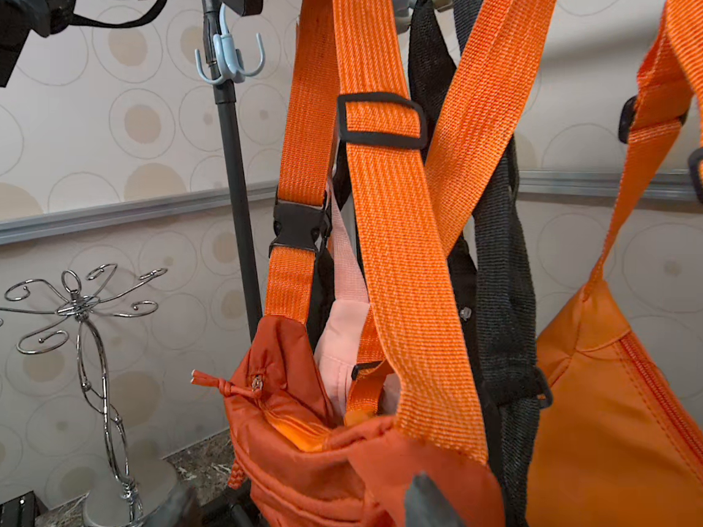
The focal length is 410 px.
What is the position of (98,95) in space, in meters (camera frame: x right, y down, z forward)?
(-0.396, -0.245, 0.598)

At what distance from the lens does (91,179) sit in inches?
24.07

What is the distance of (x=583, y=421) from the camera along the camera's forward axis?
11.00 inches

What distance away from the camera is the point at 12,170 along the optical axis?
544 millimetres

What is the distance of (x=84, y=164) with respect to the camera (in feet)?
1.97

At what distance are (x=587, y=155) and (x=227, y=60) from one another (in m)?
0.47

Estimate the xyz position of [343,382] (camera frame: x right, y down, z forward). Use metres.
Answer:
(-0.007, 0.076, 0.282)

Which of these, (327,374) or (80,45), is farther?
(80,45)

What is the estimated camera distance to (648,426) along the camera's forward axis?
0.26 m

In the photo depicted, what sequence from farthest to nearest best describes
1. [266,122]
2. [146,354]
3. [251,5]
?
[266,122]
[146,354]
[251,5]

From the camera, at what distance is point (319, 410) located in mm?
277

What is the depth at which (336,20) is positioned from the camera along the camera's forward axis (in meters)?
0.23

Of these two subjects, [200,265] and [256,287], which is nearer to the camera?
[256,287]

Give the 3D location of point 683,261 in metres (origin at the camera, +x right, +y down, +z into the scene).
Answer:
(0.386, -0.002, 0.536)

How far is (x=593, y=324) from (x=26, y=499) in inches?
33.00

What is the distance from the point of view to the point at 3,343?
572 mm

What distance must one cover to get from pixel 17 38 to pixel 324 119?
0.19 meters

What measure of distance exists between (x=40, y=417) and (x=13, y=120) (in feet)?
1.45

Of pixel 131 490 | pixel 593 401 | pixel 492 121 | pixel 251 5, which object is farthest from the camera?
pixel 131 490

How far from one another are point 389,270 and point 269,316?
0.459ft

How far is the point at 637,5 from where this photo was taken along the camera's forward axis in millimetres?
510

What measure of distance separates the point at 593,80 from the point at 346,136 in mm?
493

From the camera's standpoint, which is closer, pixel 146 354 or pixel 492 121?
pixel 492 121
